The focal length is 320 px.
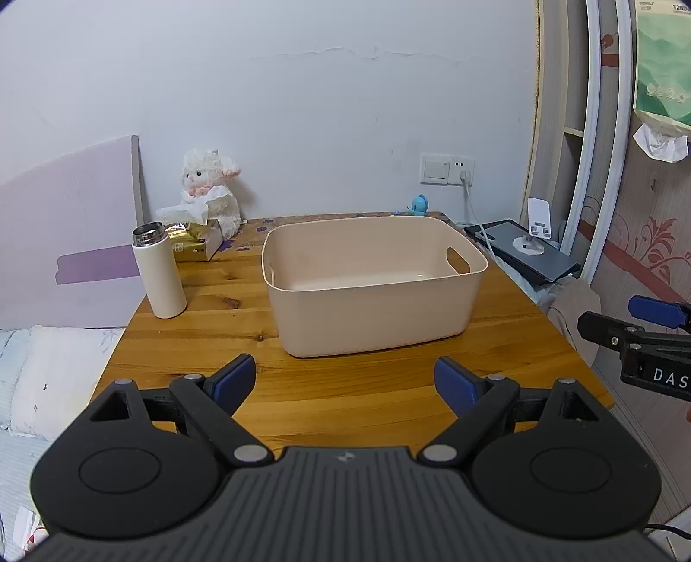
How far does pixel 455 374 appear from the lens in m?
0.121

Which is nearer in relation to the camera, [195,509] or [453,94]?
[195,509]

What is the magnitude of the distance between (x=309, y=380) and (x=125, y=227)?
2.233 feet

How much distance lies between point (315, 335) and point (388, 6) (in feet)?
2.652

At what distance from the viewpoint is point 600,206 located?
666 mm

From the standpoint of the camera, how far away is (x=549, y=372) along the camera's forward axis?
14.91 inches

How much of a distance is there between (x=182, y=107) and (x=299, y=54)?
12.79 inches

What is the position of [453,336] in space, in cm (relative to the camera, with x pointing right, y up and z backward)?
(15.9, -7.9, -45.4)

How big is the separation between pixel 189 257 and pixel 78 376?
1.619ft

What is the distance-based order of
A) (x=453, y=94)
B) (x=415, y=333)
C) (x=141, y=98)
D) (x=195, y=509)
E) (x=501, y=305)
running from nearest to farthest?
(x=195, y=509), (x=415, y=333), (x=501, y=305), (x=141, y=98), (x=453, y=94)

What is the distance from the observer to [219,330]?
0.464 m

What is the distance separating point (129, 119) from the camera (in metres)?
0.638

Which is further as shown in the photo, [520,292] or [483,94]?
[483,94]

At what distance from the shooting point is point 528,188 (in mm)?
912

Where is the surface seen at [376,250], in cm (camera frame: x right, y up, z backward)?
(5.3, 5.5, -55.5)

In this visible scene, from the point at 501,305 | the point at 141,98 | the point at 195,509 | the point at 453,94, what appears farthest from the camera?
the point at 453,94

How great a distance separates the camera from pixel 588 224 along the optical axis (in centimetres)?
72.4

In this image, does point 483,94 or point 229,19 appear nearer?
point 229,19

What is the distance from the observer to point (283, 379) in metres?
0.386

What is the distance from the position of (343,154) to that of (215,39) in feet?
1.534

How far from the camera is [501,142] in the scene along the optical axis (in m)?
0.836

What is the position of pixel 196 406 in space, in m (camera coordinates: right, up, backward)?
(-0.041, -0.034, -0.078)

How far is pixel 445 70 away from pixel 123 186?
0.907 m
